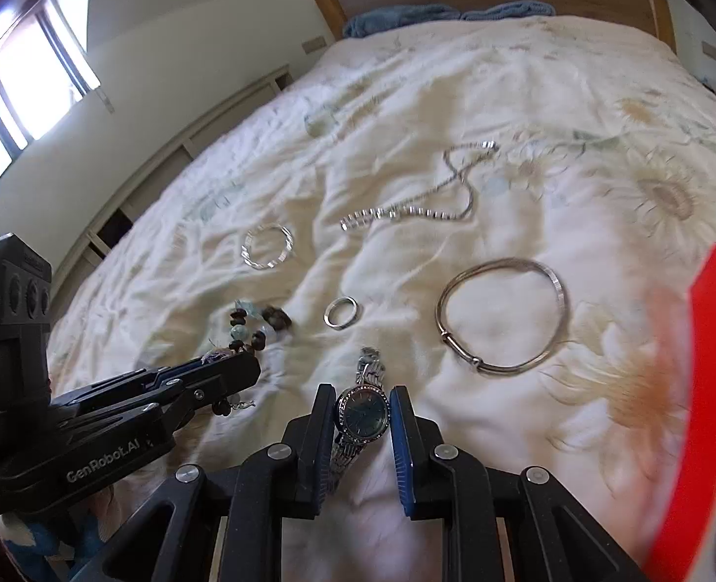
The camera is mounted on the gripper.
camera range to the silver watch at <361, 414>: 0.102 m
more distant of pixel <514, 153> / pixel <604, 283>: pixel <514, 153>
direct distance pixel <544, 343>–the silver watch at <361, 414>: 0.088 m
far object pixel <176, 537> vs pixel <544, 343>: pixel <544, 343>
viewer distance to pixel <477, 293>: 0.151 m
